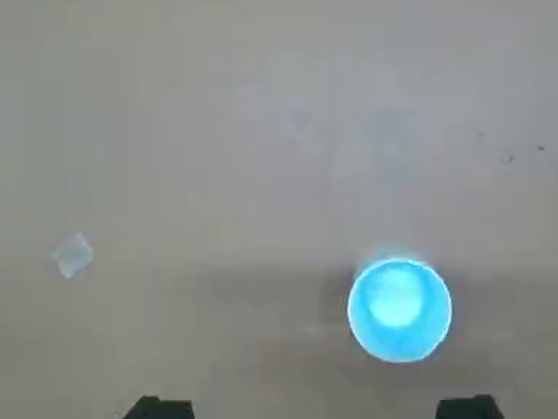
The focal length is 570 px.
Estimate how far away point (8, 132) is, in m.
0.575
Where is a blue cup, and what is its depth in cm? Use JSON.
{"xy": [400, 309], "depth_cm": 55.9}
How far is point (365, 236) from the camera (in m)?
0.577
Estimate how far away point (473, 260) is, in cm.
57.7
